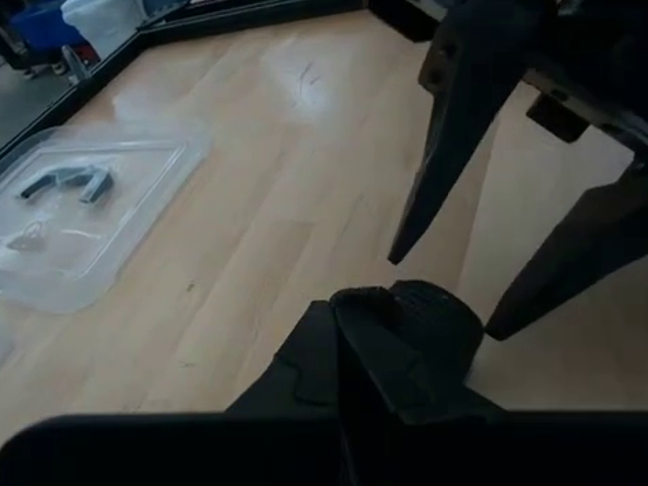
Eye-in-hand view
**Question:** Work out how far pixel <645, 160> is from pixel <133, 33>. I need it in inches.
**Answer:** ~25.3 inches

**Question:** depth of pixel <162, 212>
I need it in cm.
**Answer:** ~31.8 centimetres

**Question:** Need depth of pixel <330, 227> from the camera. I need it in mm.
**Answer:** ~259 millimetres

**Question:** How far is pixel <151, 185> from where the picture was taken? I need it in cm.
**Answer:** ~34.6 centimetres

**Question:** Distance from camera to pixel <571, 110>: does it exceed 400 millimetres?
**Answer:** no

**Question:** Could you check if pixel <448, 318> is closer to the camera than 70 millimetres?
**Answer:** no

